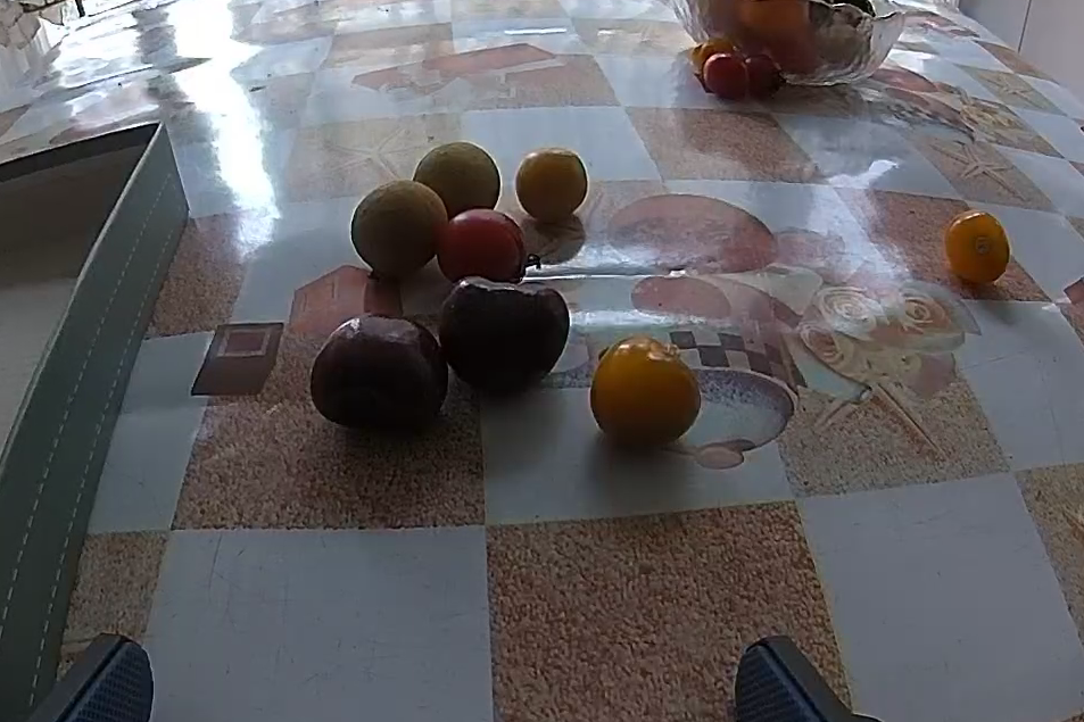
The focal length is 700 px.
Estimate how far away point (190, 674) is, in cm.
12.0
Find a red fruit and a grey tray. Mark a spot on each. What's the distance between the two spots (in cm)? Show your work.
Red fruit: at (479, 245), depth ≈ 16.9 cm
Grey tray: at (92, 334), depth ≈ 15.2 cm
Gap across the image ≈ 9.5 cm
Depth gap = 16.9 - 15.2 = 1.7 cm
Straight-line distance = √(gap across the image² + depth gap²) = √(9.5² + 1.7²) = 9.7 cm
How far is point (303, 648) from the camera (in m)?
0.123
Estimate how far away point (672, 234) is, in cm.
19.5
